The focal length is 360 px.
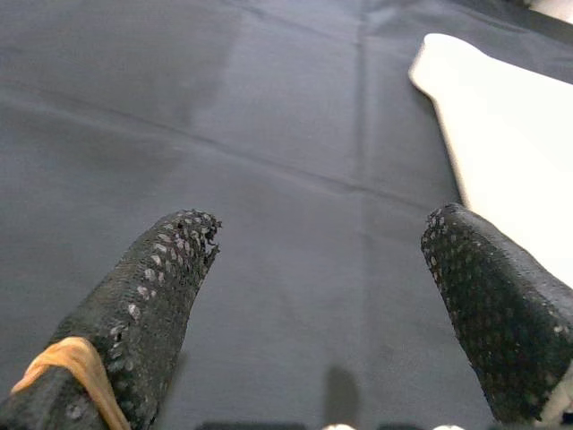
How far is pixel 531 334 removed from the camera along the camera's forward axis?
6.1 cm

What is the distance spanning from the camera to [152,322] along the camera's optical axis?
0.218 feet

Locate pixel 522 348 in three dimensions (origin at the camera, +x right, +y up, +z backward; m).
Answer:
(0.041, -0.023, -0.062)

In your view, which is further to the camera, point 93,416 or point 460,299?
point 460,299

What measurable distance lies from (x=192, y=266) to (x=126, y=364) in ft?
0.10

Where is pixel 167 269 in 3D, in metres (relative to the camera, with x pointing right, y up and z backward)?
(-0.024, -0.011, -0.074)

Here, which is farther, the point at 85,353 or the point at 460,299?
the point at 460,299

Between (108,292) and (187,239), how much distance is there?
0.081 feet

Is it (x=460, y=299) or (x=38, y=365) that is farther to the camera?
(x=460, y=299)

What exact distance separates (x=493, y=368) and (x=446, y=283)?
0.85 inches

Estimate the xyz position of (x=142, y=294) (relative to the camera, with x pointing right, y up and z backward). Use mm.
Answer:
(-26, -14, -65)

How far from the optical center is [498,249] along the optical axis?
0.235 ft

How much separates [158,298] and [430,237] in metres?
0.07

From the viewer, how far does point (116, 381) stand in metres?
0.06

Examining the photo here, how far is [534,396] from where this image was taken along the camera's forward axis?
6.1 centimetres

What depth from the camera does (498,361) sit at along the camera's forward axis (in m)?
0.07

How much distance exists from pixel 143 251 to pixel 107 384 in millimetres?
25

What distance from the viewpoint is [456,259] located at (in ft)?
0.27

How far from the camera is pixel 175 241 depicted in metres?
0.08

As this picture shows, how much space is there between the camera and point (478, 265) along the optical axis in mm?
75
